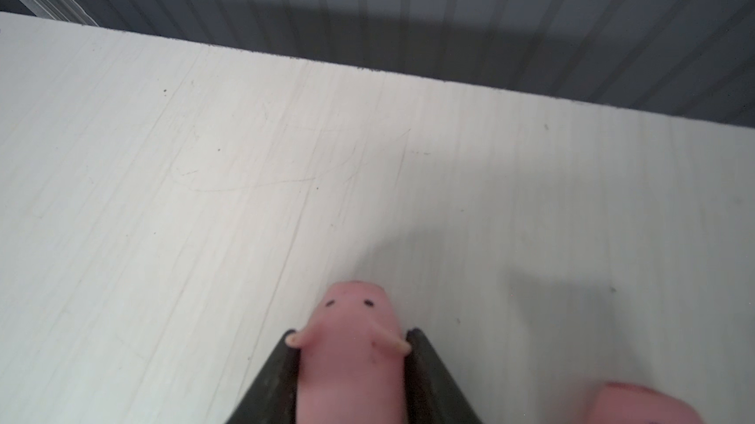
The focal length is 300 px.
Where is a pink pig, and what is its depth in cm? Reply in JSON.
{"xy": [350, 387], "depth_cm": 7.3}
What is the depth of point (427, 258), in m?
0.11
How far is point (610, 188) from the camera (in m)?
0.11
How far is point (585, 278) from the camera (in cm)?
10.1
